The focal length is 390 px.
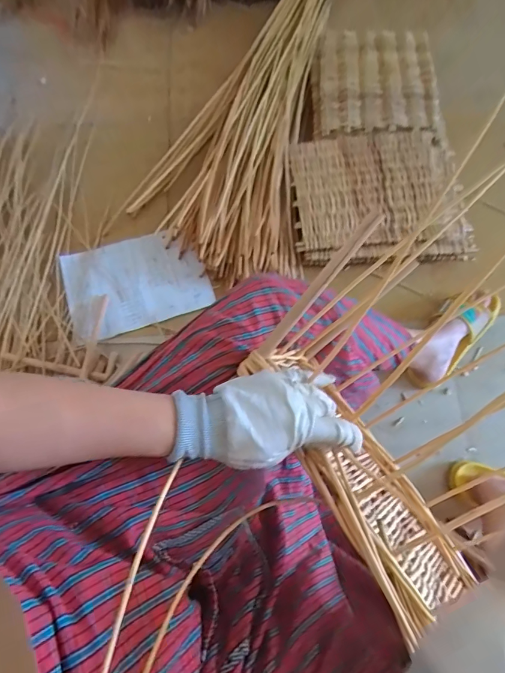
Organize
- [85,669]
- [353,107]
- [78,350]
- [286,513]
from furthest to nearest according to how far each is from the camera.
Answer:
[353,107]
[78,350]
[286,513]
[85,669]

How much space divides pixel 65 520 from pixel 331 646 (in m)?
0.316

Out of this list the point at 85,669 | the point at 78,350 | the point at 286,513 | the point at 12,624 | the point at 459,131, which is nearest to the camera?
the point at 12,624

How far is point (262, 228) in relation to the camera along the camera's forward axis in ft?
2.748

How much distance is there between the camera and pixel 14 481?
1.263 feet

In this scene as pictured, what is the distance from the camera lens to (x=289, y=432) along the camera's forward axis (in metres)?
0.352

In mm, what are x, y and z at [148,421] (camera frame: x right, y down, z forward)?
(-91, 75, 344)

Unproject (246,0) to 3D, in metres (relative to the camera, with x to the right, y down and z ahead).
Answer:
(-0.016, -0.923, 1.076)

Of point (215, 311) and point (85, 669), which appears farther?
point (215, 311)

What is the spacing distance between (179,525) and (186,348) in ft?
0.623

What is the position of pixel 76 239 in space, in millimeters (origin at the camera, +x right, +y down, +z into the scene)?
(-404, -224, 901)

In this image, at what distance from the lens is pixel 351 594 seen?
1.959 feet

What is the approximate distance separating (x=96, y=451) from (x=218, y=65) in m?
1.107

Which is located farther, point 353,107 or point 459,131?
point 459,131

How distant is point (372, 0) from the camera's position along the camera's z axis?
1038mm

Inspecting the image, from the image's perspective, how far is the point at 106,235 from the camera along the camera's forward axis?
936mm

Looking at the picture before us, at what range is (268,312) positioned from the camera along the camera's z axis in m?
0.478

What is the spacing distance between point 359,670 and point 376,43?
119.9cm

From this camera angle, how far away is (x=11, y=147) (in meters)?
0.965

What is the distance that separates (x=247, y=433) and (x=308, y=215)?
0.611 metres

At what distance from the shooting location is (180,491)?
42.0 cm

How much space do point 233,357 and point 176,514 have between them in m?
0.177

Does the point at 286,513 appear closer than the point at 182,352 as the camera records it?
No
